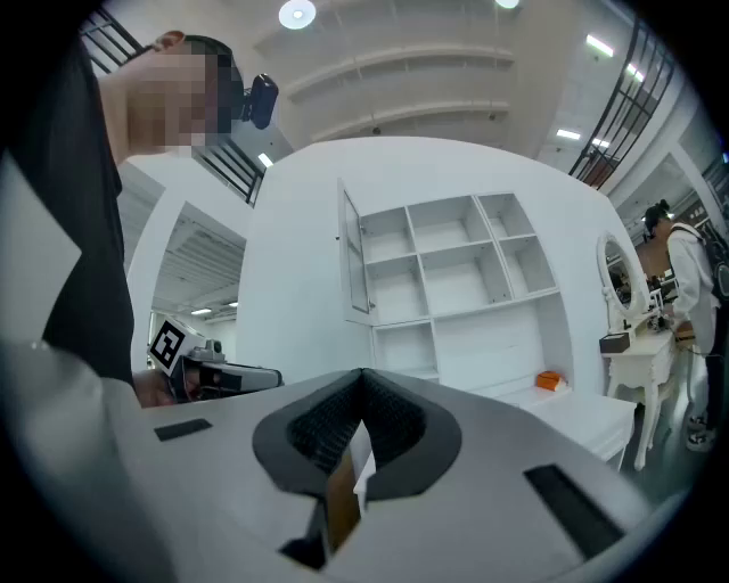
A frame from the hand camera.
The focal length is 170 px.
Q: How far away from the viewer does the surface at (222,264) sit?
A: Close to 82.4 in.
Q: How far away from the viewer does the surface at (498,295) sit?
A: Close to 30.6 in.
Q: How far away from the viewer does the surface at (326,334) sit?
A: Close to 42.3 in.
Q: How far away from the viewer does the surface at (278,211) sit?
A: Close to 61.3 in.
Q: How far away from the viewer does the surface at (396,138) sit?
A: Close to 57.5 in.
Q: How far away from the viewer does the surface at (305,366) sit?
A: Close to 41.5 in.
